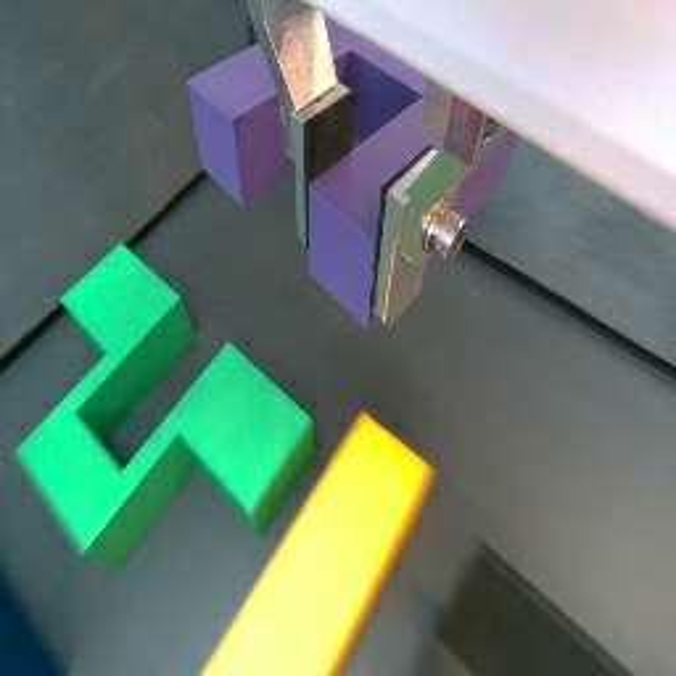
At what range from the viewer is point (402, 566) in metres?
0.204

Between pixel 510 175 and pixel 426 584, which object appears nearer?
pixel 426 584

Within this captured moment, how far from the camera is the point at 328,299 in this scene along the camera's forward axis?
278mm

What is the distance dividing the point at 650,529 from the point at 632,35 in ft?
0.722

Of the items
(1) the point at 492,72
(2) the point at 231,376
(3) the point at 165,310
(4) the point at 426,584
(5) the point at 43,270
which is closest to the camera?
(1) the point at 492,72

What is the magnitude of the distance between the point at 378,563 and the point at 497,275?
18.0 cm

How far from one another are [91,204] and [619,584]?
35.5cm

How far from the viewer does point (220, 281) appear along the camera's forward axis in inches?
11.39

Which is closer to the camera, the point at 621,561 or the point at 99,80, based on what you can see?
the point at 621,561

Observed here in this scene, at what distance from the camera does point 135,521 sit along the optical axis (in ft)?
0.669

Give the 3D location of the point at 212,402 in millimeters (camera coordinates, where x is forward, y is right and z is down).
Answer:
(213, -60, 24)

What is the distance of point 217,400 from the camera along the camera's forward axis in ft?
0.700

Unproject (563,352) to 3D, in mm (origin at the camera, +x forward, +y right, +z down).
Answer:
(254, 145, 5)

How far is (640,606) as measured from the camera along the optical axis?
0.192 meters

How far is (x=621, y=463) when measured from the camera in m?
0.222

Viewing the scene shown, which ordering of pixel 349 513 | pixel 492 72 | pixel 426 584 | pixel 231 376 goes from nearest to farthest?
pixel 492 72 → pixel 349 513 → pixel 426 584 → pixel 231 376

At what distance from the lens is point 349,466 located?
0.616 feet

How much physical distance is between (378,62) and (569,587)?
0.682ft

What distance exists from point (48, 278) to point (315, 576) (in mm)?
231

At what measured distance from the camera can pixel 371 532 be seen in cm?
17.4

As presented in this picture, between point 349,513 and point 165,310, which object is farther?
point 165,310

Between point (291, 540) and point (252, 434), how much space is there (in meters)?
0.047

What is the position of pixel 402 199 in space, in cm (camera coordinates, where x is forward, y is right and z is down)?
(11.5, 2.0, -2.9)
